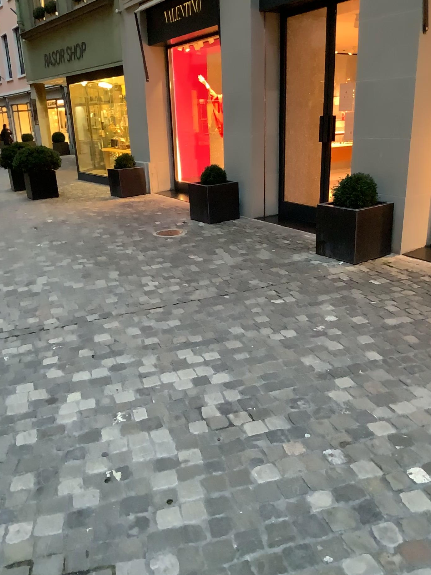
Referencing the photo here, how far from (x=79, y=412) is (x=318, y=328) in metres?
1.61

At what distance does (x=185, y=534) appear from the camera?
1.69m

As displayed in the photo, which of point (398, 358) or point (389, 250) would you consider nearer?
point (398, 358)

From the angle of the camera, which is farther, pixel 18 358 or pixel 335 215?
pixel 335 215

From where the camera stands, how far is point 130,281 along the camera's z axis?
172 inches

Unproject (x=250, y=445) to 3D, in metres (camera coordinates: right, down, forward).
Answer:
(0.15, 0.67, 2.11)

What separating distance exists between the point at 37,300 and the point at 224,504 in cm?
276

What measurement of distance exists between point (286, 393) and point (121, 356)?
3.42 ft

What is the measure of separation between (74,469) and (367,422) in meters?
1.27

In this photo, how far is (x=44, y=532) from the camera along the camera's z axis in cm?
173

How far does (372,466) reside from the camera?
6.39ft

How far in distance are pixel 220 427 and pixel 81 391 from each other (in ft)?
2.64

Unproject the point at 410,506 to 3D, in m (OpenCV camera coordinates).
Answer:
(0.68, 0.77, 1.75)

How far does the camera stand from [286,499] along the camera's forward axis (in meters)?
1.81

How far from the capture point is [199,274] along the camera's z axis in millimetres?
4487

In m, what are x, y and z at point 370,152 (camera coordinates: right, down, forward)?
(1.50, -1.31, 4.80)

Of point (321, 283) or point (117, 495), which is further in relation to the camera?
point (321, 283)

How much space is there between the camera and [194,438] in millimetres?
2183

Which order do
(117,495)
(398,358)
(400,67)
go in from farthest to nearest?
1. (400,67)
2. (398,358)
3. (117,495)

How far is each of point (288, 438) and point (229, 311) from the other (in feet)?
5.08

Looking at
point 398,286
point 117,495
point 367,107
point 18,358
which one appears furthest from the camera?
point 367,107

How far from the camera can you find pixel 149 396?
2536mm

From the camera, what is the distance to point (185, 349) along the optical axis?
3040 mm
